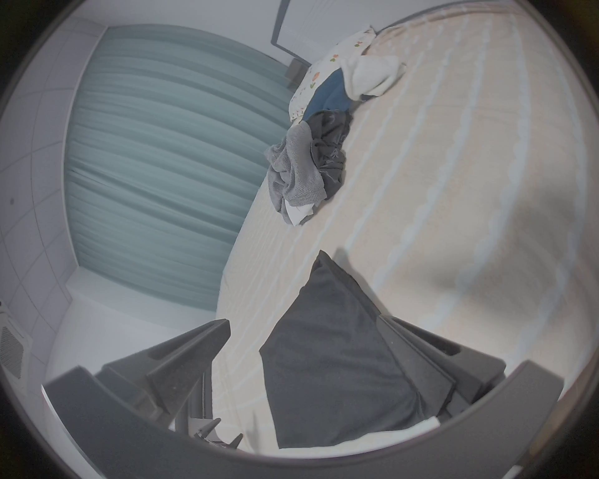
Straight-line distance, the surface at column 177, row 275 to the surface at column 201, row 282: 33 centimetres.
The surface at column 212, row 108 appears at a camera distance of 103 centimetres.
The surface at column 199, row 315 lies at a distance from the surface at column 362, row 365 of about 290 centimetres.
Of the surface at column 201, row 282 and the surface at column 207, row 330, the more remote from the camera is the surface at column 201, row 282.
